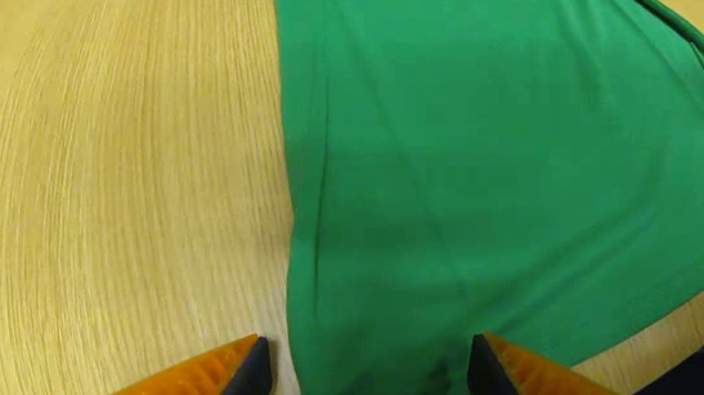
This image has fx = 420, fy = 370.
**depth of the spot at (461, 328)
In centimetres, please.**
15.7 centimetres.

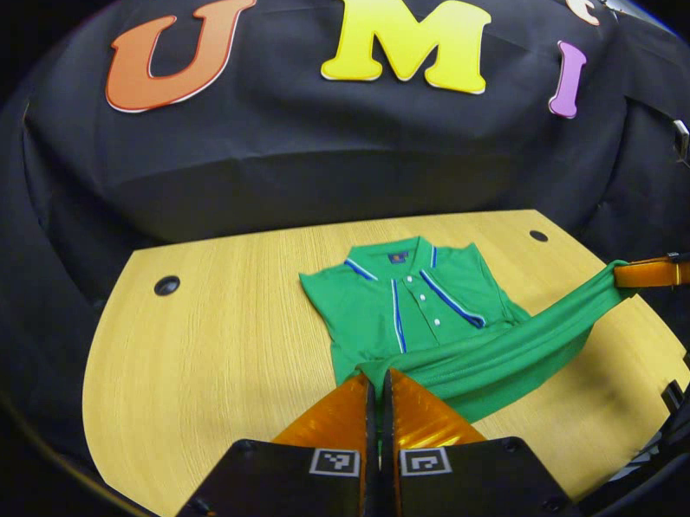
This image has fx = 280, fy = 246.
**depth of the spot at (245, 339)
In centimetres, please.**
34.4 centimetres.

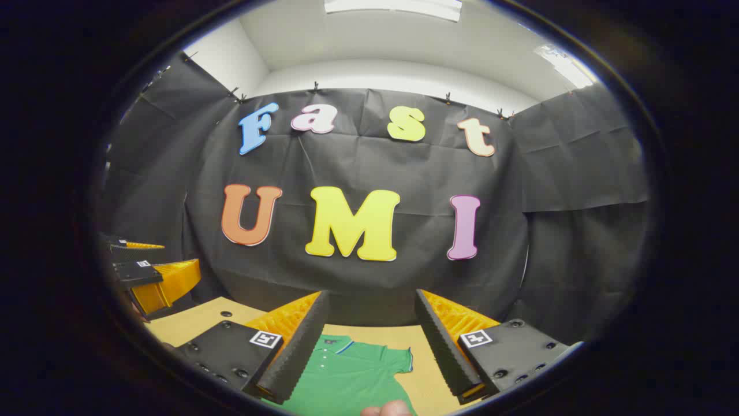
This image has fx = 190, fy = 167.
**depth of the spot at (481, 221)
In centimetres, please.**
72.3 centimetres.

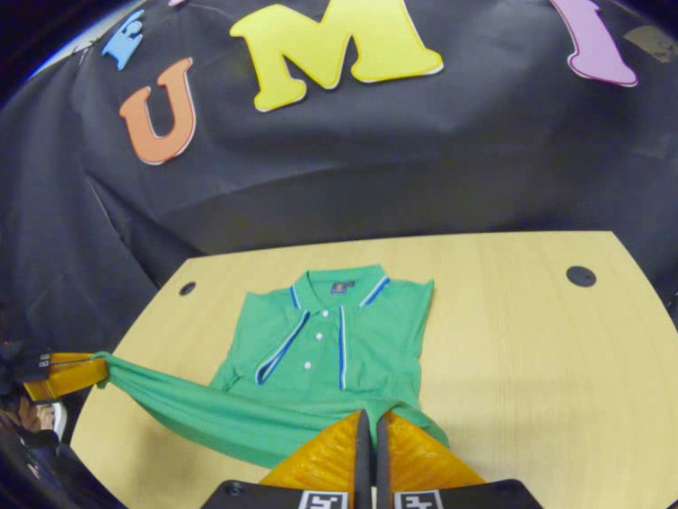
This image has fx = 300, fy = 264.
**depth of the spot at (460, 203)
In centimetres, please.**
50.4 centimetres.

